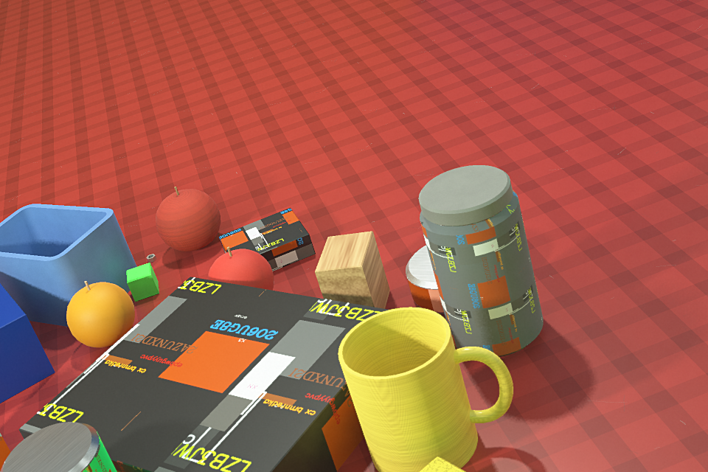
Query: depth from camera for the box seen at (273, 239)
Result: The depth is 44 inches.
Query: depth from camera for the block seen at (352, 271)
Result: Looks like 37 inches.
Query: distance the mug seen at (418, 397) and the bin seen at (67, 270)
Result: Roughly 19 inches in a straight line.
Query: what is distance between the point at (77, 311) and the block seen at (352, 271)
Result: Around 11 inches, point to point.
